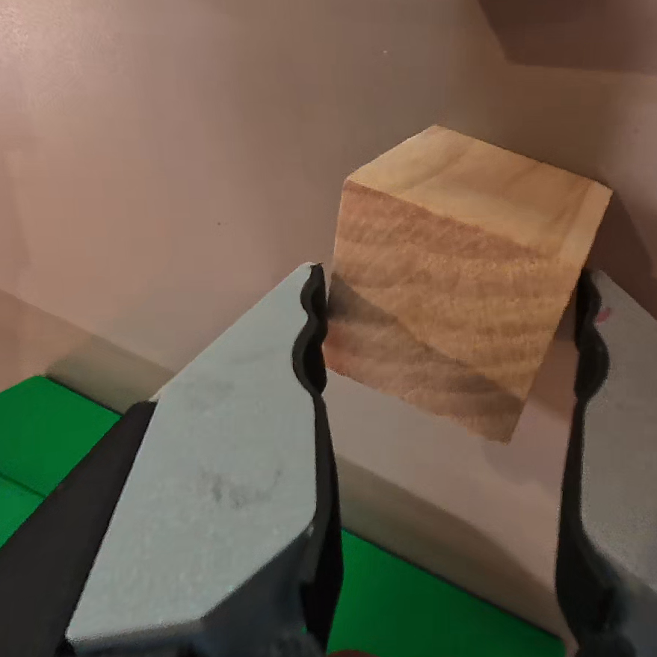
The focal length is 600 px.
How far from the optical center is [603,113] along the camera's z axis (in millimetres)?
134

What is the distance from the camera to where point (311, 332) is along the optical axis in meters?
0.109

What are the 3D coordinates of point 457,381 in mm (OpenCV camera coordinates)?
(31, 12, 133)

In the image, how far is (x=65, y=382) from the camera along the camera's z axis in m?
0.310

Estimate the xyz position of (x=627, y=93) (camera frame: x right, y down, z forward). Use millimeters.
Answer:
(72, -55, 129)

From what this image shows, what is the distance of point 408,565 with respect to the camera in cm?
25.2

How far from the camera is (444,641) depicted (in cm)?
22.4

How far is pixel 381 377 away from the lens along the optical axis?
0.472 ft

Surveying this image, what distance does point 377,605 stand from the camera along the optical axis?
0.767ft

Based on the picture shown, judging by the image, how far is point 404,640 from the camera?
0.222 m

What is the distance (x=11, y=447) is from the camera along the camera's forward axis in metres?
0.273
